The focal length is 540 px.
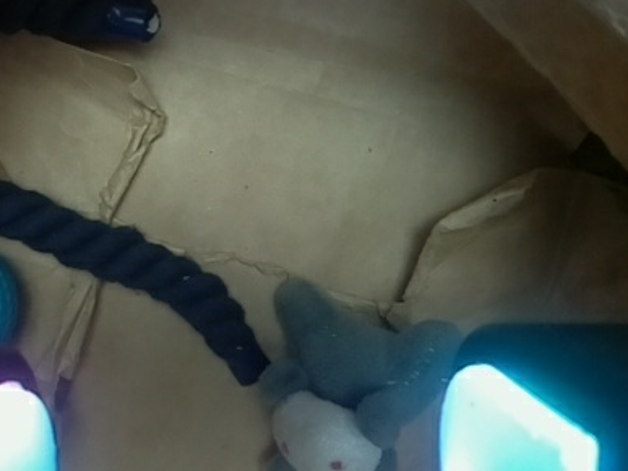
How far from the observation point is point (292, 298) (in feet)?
0.593

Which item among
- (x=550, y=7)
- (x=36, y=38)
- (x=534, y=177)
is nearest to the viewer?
(x=550, y=7)

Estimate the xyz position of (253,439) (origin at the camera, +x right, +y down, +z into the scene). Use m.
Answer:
(-0.021, 0.072, 0.193)

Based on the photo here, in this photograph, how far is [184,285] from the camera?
166mm

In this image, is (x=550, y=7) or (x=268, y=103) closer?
(x=550, y=7)

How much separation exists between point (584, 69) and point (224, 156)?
0.104 meters

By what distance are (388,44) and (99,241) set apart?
4.32 inches

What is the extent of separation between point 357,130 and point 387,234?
3.7cm

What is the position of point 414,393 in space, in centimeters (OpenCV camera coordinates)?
(2.8, 4.4, 15.6)

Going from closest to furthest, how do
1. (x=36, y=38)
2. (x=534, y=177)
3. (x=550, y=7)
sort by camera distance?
1. (x=550, y=7)
2. (x=36, y=38)
3. (x=534, y=177)

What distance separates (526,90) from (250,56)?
9.1 centimetres

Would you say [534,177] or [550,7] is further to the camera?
[534,177]

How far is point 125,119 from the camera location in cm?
16.5

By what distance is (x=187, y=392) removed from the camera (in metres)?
0.185

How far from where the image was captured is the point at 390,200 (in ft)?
0.621

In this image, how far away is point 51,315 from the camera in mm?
168

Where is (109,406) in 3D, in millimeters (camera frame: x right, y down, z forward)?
(-70, 60, 180)

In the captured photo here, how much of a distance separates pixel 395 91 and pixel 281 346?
9.4cm

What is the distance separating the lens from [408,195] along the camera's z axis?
0.190m

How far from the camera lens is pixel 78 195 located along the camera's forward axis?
166 millimetres

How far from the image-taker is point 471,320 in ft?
0.656

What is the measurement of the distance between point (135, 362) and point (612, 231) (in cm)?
16.4
